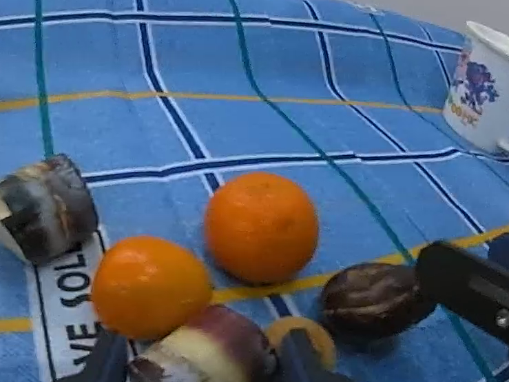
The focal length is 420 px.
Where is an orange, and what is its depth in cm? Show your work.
Pixel: (151, 284)
Endpoints: (100, 321), (189, 252)
Size in the image = sqrt((189 - 100)^2 + (321 - 252)^2) = 113 px
Actual size: about 3.8 cm
Distance from the camera = focal length * actual size / size in the image = 420 * 3.8 / 113 = 14.1 cm
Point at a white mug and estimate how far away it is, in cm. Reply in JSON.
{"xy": [499, 78], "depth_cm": 27.0}
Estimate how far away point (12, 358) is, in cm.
13.3
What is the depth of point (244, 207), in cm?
15.9
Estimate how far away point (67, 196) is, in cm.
15.2
